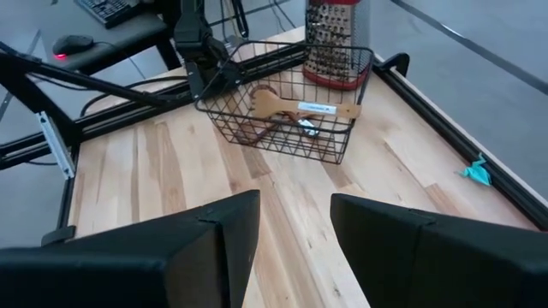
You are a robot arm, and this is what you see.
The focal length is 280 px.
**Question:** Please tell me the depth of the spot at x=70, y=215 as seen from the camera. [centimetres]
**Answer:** 54.7cm.

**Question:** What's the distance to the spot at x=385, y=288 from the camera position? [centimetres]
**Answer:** 7.6cm.

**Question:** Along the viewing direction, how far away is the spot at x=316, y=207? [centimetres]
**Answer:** 47.3cm.

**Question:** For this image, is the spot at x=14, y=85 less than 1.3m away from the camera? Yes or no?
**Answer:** Yes.

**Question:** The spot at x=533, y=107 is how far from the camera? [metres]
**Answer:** 1.655m.

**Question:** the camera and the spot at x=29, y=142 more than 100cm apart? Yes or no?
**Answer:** No.

